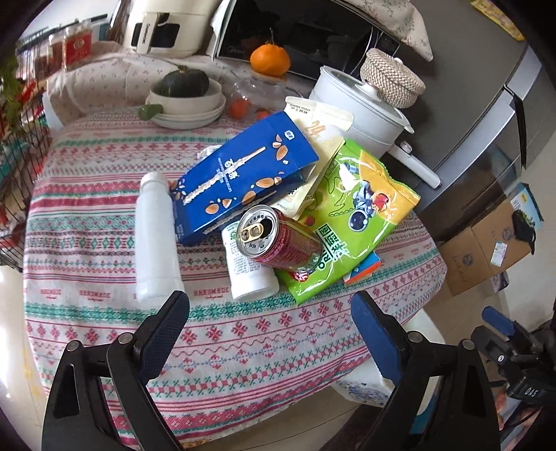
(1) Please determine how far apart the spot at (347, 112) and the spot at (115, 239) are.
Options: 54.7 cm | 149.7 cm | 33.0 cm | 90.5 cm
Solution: 33.0 cm
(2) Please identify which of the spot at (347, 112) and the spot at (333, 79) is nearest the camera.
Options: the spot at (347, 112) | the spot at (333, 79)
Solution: the spot at (347, 112)
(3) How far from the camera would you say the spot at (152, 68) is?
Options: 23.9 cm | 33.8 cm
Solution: 33.8 cm
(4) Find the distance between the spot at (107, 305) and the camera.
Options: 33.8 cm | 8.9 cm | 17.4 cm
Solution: 17.4 cm
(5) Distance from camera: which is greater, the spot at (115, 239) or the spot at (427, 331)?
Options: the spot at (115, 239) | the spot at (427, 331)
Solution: the spot at (427, 331)
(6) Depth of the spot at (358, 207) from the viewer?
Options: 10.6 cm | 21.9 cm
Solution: 21.9 cm
